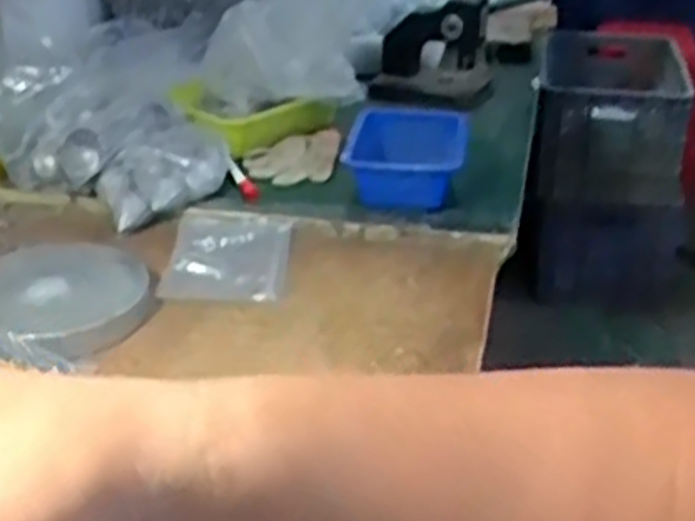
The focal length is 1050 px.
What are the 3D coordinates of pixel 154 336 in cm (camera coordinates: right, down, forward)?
(-21.5, 8.5, 116.6)

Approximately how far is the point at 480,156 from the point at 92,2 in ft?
2.521

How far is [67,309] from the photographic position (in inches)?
44.76

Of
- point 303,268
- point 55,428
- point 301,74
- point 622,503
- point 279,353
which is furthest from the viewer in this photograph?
point 301,74

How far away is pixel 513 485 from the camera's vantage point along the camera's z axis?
0.933 ft

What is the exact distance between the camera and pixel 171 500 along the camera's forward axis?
0.251 m

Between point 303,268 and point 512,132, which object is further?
point 512,132

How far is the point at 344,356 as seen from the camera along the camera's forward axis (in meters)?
1.131

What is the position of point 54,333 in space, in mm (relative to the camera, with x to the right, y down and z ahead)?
(-309, 77, 1101)

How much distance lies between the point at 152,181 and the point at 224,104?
0.227 meters

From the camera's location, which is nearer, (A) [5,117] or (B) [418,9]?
(A) [5,117]

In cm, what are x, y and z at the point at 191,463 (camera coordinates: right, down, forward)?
(-3.7, 4.8, 24.9)

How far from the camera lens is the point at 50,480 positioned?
0.233 meters

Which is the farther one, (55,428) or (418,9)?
(418,9)

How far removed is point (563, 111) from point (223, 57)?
0.877 meters

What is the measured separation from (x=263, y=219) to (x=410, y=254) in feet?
0.651

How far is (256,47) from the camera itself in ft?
4.505

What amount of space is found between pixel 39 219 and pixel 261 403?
1.191 m

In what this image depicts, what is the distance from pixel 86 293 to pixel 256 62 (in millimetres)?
417

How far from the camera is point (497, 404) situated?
0.293 m

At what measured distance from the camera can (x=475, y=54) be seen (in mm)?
1658

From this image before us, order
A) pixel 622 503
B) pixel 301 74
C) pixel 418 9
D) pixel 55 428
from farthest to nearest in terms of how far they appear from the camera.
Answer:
pixel 418 9
pixel 301 74
pixel 622 503
pixel 55 428

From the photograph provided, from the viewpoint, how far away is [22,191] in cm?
137.9
